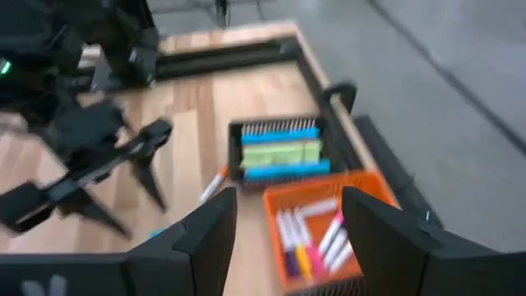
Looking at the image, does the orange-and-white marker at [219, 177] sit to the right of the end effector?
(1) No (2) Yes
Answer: 1
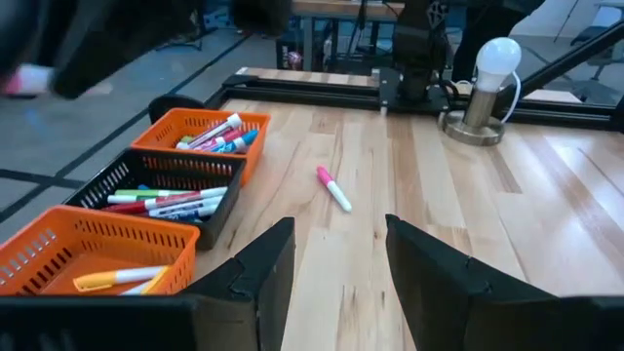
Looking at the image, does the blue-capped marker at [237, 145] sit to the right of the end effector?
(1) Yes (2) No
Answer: 2
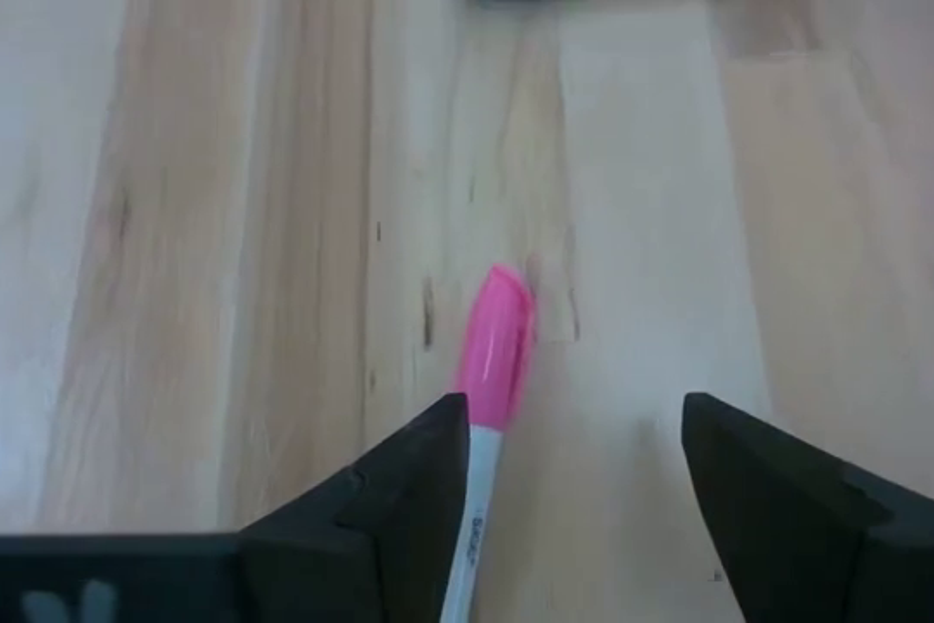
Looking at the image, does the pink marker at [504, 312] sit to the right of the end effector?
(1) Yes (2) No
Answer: 2
